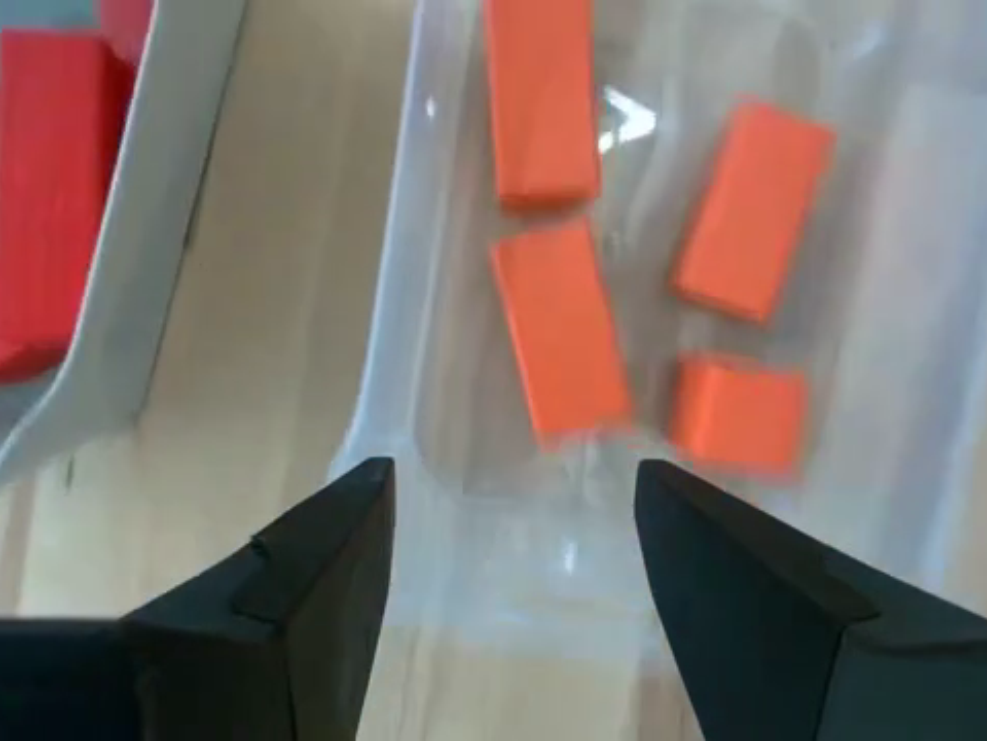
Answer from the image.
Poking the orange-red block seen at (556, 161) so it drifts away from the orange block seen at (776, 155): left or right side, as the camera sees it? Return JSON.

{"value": "right"}

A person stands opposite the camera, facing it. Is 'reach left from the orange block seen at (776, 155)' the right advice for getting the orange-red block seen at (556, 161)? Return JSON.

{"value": "no"}

